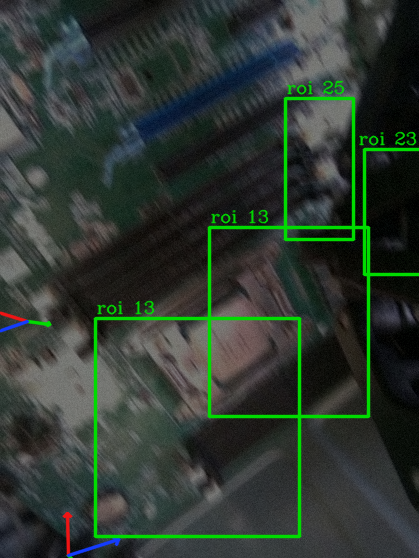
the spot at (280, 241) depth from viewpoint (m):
0.195
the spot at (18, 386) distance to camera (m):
0.168
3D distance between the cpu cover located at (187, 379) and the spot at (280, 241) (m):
0.093
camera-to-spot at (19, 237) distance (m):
0.151
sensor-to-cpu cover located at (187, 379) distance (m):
0.192
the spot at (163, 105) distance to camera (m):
0.157
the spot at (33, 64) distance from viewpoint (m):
0.136
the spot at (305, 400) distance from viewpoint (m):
0.230
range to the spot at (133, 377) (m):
0.187
